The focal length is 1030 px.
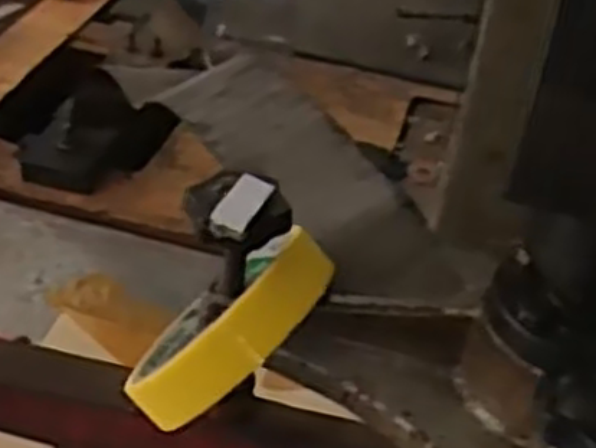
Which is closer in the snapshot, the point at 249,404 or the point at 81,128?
the point at 249,404

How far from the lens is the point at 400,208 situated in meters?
0.453

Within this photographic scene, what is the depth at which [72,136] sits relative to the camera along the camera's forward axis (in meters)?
0.686

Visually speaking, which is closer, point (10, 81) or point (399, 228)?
point (399, 228)

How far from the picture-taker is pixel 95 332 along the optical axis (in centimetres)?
57.4

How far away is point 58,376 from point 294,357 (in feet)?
0.368

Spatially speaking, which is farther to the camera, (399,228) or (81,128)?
(81,128)

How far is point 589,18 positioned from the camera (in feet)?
0.887

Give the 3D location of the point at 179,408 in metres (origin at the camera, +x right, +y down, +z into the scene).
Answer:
(-0.042, 0.065, 0.366)

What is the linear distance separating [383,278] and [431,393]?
7.7cm

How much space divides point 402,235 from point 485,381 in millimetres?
99

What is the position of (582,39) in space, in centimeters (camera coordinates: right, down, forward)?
(7.6, -4.9, 27.4)

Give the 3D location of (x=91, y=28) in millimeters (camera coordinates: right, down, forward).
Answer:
(-181, -172, 891)

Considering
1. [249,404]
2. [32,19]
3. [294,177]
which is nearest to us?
[249,404]

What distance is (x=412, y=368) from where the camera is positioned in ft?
1.229

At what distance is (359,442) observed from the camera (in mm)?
413

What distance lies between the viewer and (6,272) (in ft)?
1.992

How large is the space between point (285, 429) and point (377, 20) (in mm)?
575

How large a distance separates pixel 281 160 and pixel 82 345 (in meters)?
0.174

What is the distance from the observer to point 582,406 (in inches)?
11.36

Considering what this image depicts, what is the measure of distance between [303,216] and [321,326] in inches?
3.17

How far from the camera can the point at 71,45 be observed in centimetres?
86.0

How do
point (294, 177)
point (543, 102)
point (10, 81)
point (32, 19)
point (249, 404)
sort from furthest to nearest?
point (32, 19), point (10, 81), point (294, 177), point (249, 404), point (543, 102)
